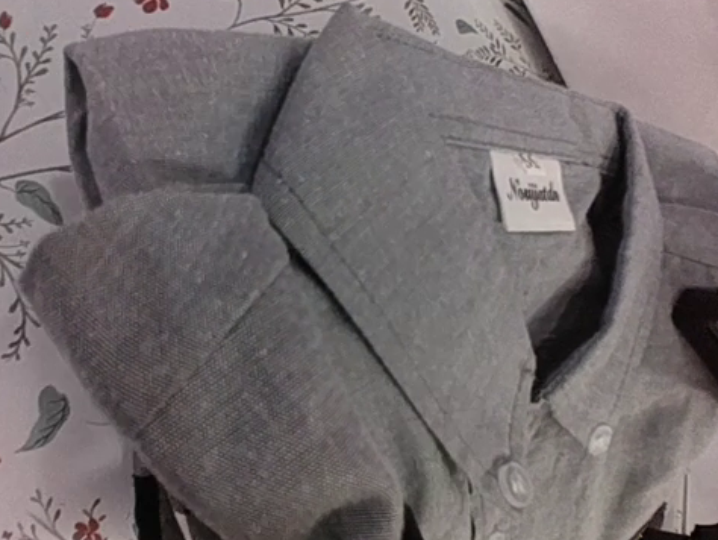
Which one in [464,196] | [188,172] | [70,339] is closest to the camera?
[70,339]

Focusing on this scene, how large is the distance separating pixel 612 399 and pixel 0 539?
0.23 m

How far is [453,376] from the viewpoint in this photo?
11.3cm

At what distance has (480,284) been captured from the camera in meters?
0.12

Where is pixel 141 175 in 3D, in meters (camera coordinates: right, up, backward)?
(-0.041, 0.018, -0.091)

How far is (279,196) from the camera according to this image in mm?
95

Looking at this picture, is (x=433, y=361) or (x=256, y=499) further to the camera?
(x=433, y=361)

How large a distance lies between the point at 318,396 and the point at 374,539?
0.03 meters

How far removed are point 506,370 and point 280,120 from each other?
8.0 centimetres

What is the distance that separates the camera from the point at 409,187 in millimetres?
108

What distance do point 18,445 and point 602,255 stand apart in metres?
0.22

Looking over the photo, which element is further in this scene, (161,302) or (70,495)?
(70,495)

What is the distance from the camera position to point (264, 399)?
3.40 inches

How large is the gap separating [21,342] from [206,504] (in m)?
0.12

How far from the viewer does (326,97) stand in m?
0.10

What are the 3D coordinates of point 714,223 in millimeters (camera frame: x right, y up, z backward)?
(146, 19, -178)

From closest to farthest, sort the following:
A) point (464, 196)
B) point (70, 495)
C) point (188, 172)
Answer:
1. point (188, 172)
2. point (464, 196)
3. point (70, 495)

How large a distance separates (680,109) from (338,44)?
32.1 centimetres

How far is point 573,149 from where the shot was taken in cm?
15.5

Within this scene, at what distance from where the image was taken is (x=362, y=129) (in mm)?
104

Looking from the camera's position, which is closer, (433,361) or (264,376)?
(264,376)

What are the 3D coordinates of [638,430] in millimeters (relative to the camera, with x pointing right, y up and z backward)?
(115, -66, -185)

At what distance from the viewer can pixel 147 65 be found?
0.308 ft
